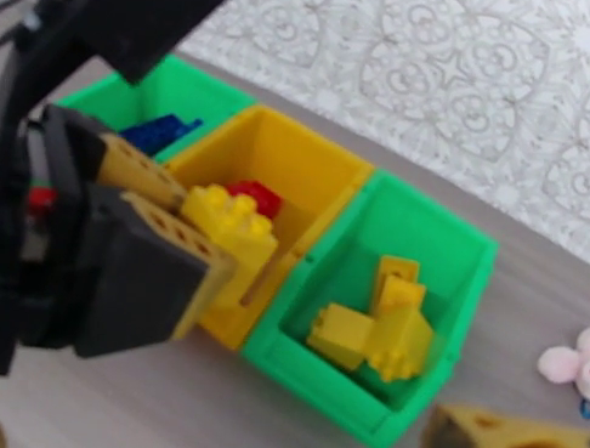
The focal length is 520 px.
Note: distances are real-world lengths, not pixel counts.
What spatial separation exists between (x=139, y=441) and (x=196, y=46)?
515 mm

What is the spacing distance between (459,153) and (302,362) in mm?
350

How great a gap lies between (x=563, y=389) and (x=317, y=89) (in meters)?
0.438

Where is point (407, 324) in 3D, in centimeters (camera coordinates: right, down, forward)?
(7.8, 6.8, 33.5)

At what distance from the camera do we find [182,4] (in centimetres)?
13.0

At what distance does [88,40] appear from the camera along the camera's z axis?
123 millimetres

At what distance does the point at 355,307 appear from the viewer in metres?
0.405

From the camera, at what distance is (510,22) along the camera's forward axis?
1.455ft

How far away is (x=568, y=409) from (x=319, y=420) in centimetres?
24.2

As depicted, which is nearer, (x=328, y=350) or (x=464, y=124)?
(x=328, y=350)

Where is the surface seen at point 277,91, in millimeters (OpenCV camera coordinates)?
(-20, -166, 629)

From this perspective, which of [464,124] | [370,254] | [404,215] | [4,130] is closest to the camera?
[4,130]

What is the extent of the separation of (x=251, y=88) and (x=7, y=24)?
0.374 metres

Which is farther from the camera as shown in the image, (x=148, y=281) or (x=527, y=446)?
(x=148, y=281)

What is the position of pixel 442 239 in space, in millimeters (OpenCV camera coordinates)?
(121, 14, 400)

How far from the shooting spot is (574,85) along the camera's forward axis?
0.448m

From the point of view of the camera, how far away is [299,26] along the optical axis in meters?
0.560

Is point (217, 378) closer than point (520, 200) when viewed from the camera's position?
Yes

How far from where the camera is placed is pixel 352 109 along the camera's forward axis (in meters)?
0.596

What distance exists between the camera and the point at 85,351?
0.164m

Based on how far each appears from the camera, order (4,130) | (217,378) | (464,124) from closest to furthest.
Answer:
(4,130) → (217,378) → (464,124)

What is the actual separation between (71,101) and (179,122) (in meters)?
0.120

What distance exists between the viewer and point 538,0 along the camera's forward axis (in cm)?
41.6
